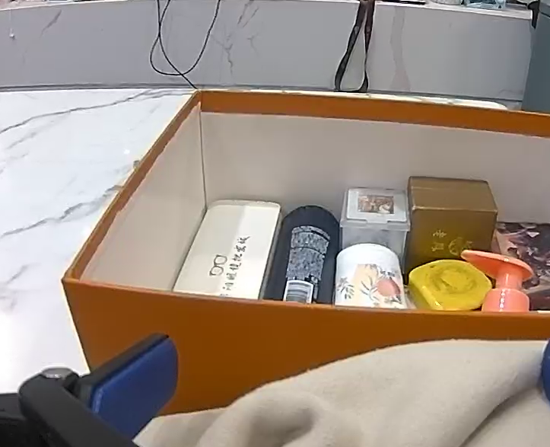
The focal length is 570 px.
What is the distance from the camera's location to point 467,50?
5.779 ft

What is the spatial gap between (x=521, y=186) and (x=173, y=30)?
1.646 metres

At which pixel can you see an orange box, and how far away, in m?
(321, 333), 0.207 m

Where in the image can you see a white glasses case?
(227, 260)

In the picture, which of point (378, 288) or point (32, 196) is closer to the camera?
point (378, 288)

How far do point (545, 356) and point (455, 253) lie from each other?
10.63 inches

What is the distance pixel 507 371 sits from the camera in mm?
118

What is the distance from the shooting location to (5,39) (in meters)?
1.882

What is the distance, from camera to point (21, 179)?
0.534 metres

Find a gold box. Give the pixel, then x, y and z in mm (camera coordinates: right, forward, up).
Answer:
(452, 218), at (117, 367, 3)

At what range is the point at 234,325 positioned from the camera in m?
0.211

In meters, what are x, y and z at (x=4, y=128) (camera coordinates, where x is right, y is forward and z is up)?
(-0.339, 0.644, 0.112)

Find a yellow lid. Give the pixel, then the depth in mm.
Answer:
(448, 287), 357 mm

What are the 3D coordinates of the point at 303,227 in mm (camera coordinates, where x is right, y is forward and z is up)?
(20, 397, -3)

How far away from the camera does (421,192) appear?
15.01 inches

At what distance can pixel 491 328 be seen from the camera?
191 millimetres

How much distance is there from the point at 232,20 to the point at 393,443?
183.4cm

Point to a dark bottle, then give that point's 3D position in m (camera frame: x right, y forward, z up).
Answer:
(305, 253), at (0.020, 0.370, -0.019)

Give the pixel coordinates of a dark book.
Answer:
[539,253]

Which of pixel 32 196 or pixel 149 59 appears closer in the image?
pixel 32 196

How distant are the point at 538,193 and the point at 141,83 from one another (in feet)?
5.707

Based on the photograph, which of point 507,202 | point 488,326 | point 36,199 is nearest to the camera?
point 488,326

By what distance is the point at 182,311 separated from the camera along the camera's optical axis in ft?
0.694
